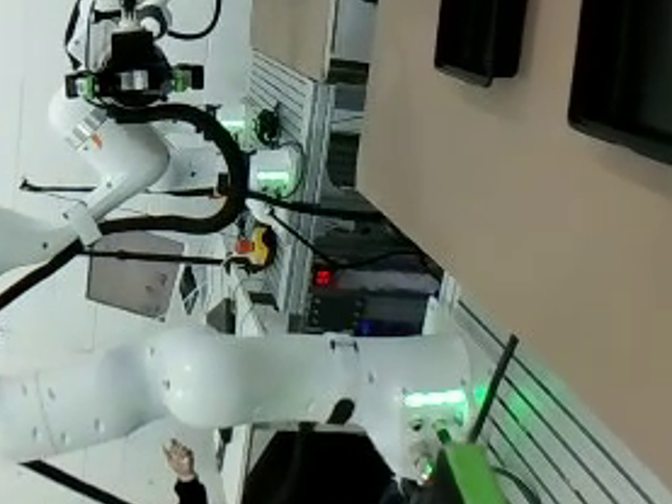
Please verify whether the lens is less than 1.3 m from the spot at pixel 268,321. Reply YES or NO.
NO
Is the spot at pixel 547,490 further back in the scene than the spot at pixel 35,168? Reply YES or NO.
NO
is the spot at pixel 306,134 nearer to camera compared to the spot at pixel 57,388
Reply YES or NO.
NO
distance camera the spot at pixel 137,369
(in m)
1.01 m
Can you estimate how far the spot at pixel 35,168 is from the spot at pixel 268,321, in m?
1.53 m
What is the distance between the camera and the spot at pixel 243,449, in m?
2.40 m
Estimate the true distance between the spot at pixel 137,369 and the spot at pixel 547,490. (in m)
0.49 m
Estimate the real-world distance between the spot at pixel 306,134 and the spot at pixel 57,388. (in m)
1.25 m
